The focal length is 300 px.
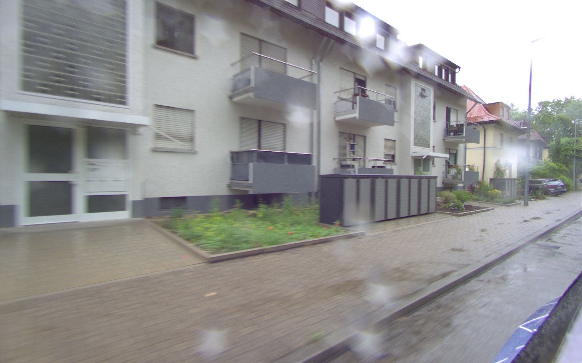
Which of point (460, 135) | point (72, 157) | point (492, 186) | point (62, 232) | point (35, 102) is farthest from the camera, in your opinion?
point (460, 135)

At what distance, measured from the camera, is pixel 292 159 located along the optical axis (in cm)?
1010

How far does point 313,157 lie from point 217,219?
238 inches

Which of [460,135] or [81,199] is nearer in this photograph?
[81,199]

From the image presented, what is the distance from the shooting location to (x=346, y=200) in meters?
7.88

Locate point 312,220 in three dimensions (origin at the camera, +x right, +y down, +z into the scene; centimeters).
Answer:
(67, 107, 781)

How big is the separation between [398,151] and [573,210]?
7.91 meters

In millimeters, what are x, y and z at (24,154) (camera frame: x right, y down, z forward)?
(-5495, -484, 6304)

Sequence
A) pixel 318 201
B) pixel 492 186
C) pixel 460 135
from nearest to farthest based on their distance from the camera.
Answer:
pixel 318 201
pixel 492 186
pixel 460 135

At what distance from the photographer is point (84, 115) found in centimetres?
616

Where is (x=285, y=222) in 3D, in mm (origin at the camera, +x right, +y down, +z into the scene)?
(-54, 1138, 7965)

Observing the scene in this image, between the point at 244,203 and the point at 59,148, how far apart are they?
17.7 ft

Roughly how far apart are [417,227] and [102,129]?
833 centimetres

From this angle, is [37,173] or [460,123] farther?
[460,123]

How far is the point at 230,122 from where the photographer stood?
1004 cm

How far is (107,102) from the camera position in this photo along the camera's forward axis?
7.25m

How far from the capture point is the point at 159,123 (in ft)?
28.4

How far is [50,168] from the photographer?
6555 mm

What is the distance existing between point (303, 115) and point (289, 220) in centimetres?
540

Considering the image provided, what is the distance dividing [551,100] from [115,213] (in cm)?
8807

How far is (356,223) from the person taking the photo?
8.37 m

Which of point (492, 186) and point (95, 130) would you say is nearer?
point (95, 130)

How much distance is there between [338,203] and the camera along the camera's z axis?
7.81 meters
